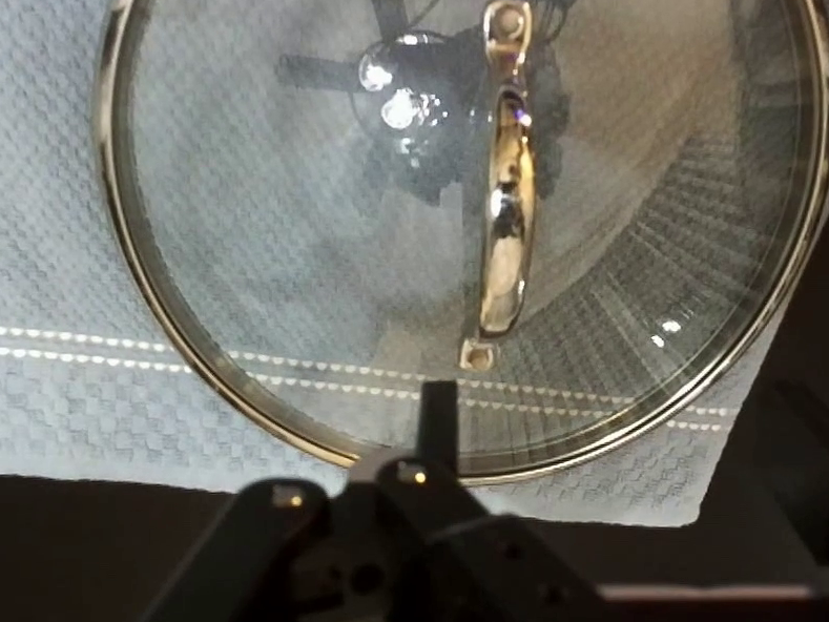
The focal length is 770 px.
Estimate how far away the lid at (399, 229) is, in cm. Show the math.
Actual size ≈ 23.0 cm
Opposite edges: (117, 229), (819, 229)
Apparent size = 819 - 117 = 702 px
Distance = focal length · actual size / apparent size = 770 · 23.0 / 702 = 25.2 cm
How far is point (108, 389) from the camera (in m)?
0.292
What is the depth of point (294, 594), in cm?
10.9
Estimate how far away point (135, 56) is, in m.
0.240
